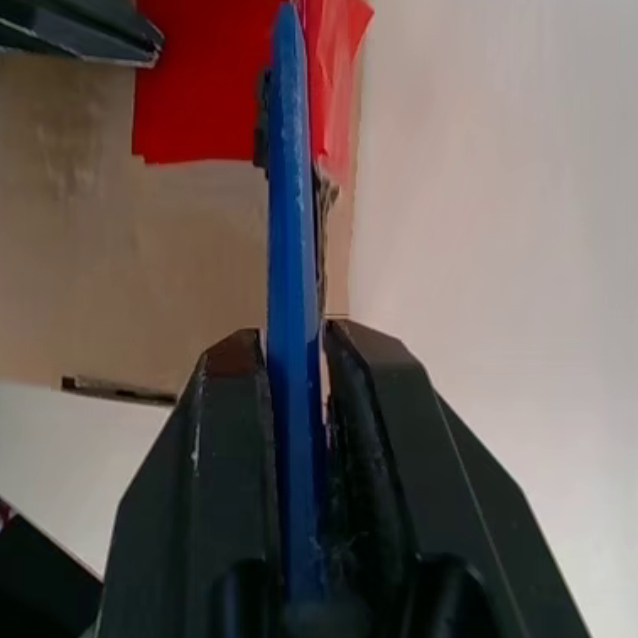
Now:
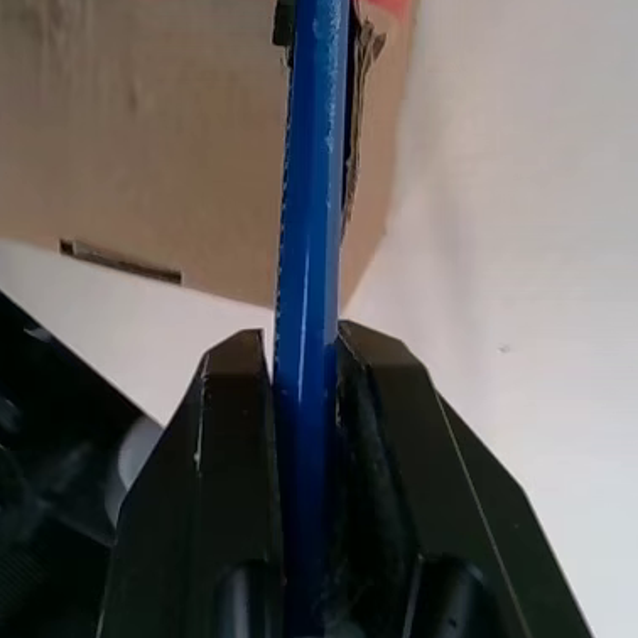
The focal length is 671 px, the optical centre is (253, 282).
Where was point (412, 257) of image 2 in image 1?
hidden
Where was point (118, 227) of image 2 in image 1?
[116, 359]
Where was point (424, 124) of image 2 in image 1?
[365, 286]
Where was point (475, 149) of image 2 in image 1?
[408, 305]
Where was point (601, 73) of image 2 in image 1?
[499, 239]
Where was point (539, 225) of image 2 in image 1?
[470, 365]
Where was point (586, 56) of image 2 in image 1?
[485, 227]
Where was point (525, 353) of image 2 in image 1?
hidden
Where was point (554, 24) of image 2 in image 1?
[457, 205]
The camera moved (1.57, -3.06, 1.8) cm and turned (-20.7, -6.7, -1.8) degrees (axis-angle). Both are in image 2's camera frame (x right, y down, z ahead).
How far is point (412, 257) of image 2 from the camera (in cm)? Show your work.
Same point in image 1: hidden, so can't triangulate
Depth: about 19.8 cm
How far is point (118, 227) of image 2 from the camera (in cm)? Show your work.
Same point in image 1: (116, 359)
Lens distortion: small
Corrected for the turn = (116, 359) rotated by (20.7, 6.7, 1.8) degrees = (196, 110)
Shift in y = 110 - 227 = -117 px
Pixels from centre = 110 - 282 = -172 px
Depth = (focal length * move down - pixels from centre * move ahead) / shift = (671 * (-3.06) - (-172) * 1.8) / (-117) = (-2053.26 - (-309.6)) / (-117) = -1743.66 / (-117) = 14.9 cm
